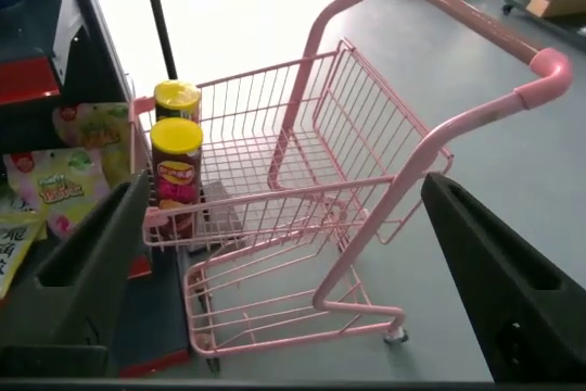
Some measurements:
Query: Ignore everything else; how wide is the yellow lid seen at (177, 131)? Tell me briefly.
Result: Something like 6.7 centimeters.
